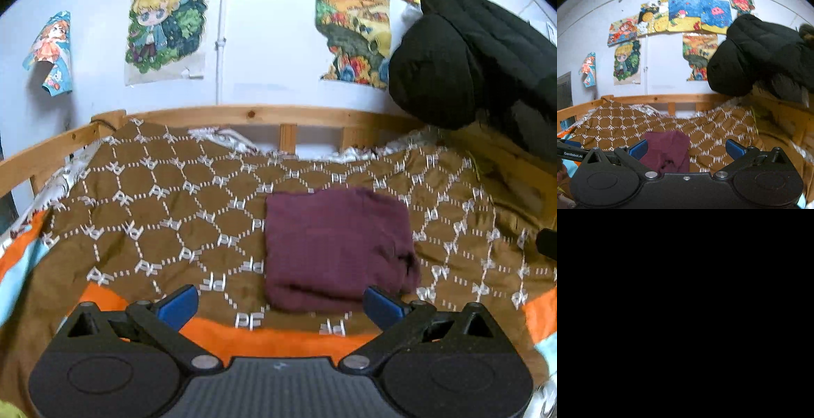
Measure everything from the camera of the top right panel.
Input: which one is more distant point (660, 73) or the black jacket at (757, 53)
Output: point (660, 73)
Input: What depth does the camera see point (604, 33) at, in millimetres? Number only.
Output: 756
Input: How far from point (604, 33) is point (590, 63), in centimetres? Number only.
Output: 33.6
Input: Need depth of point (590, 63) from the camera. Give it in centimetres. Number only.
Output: 73.1
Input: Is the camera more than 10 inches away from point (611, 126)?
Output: Yes.
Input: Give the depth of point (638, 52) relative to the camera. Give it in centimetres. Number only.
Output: 80.5
